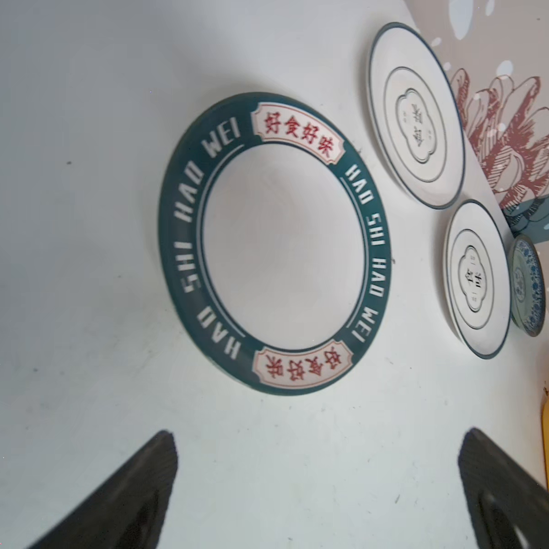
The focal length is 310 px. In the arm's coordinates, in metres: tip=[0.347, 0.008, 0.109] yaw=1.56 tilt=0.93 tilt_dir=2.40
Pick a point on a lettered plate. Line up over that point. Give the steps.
Lettered plate: pixel (277, 248)
Going straight down, the gripper lands at: (192, 395)
Gap right in the picture ≈ 0.047 m
Gap up in the picture ≈ 0.081 m
Picture right, in the arm's axes = (cos(yaw), sin(yaw)) = (cos(1.56), sin(1.56)) = (0.011, 1.000)
Picture up, in the arm's axes = (-sin(yaw), cos(yaw)) = (-1.000, 0.011)
Move = gap right × picture right + gap up × picture up = 0.047 × (0.011, 1.000) + 0.081 × (-1.000, 0.011) = (-0.080, 0.048) m
New position = tip + move = (0.347, 0.008) + (-0.080, 0.048) = (0.267, 0.056) m
Distance to move = √((-0.080)² + 0.048²) = 0.093 m
Lined up before moving (within 0.02 m)? 0.093 ≥ 0.02, so no
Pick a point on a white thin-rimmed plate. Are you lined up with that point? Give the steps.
White thin-rimmed plate: pixel (475, 258)
Going straight down, the gripper lands at: (192, 395)
Gap right in the picture ≈ 0.348 m
Gap up in the picture ≈ 0.112 m
Picture right, in the arm's axes = (cos(yaw), sin(yaw)) = (cos(1.56), sin(1.56)) = (0.011, 1.000)
Picture up, in the arm's axes = (-sin(yaw), cos(yaw)) = (-1.000, 0.011)
Move = gap right × picture right + gap up × picture up = 0.348 × (0.011, 1.000) + 0.112 × (-1.000, 0.011) = (-0.108, 0.349) m
New position = tip + move = (0.347, 0.008) + (-0.108, 0.349) = (0.239, 0.357) m
Distance to move = √((-0.108)² + 0.349²) = 0.365 m
Lined up (within 0.02 m)? 0.365 ≥ 0.02, so no
